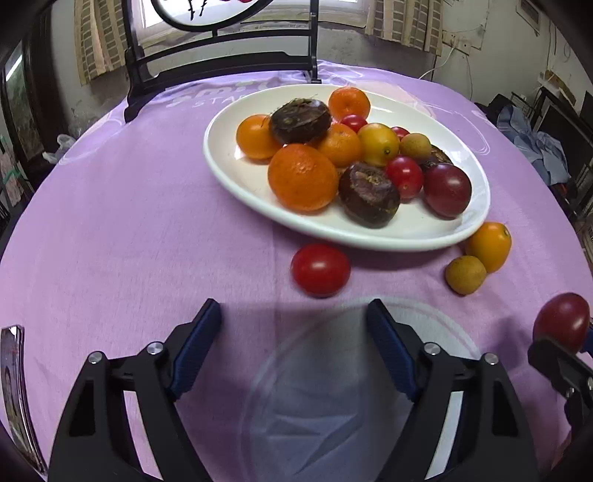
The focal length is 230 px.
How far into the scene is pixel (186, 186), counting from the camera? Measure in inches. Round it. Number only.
7
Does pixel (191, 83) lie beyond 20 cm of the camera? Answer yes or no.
yes
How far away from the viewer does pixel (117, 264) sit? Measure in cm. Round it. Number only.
13
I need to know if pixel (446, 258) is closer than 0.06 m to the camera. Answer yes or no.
no
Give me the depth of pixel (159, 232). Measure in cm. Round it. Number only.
15
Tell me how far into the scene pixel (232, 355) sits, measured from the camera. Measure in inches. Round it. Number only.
4
